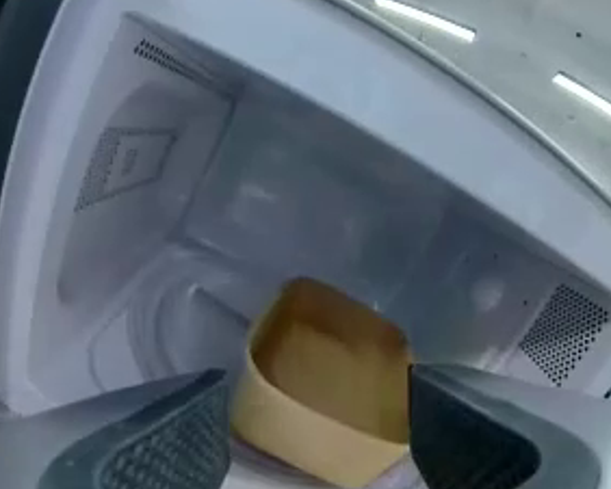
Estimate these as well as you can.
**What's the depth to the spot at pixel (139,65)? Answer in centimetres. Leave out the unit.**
11.2

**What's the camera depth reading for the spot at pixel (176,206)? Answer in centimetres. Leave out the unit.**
33.6

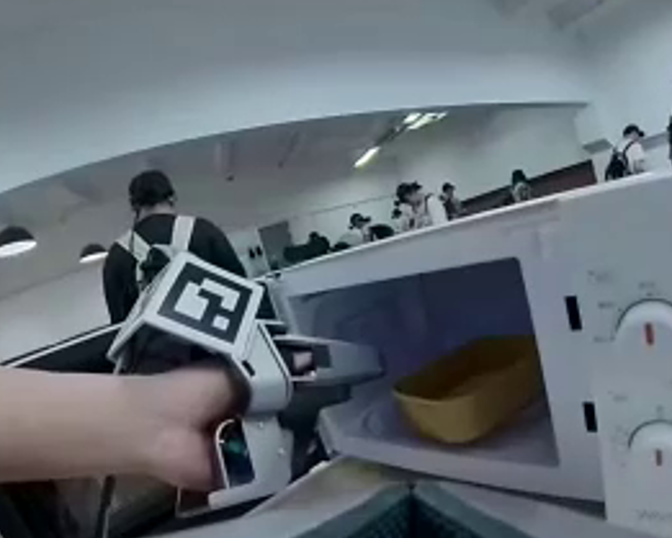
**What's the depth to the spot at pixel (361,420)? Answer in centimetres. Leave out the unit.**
45.6

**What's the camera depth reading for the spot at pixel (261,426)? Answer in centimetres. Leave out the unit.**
24.7

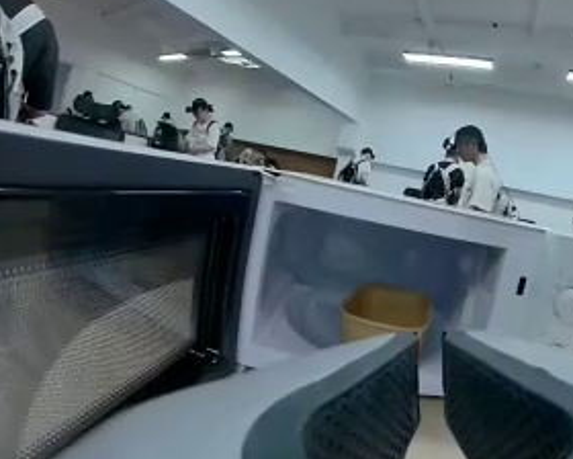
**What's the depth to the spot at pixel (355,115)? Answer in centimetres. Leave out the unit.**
495.8

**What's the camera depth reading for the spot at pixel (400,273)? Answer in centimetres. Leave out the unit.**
56.8

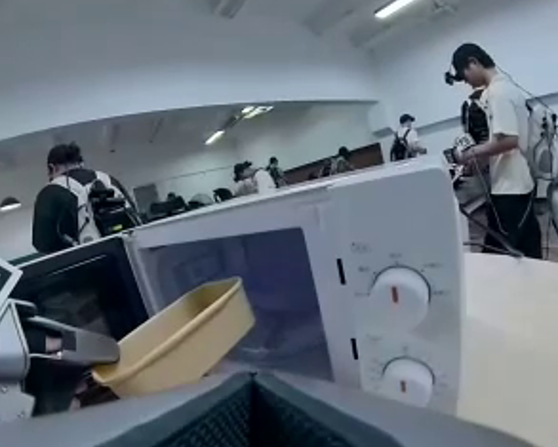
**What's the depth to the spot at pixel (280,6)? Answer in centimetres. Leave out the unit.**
336.2

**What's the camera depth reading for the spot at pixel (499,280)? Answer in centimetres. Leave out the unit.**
47.6

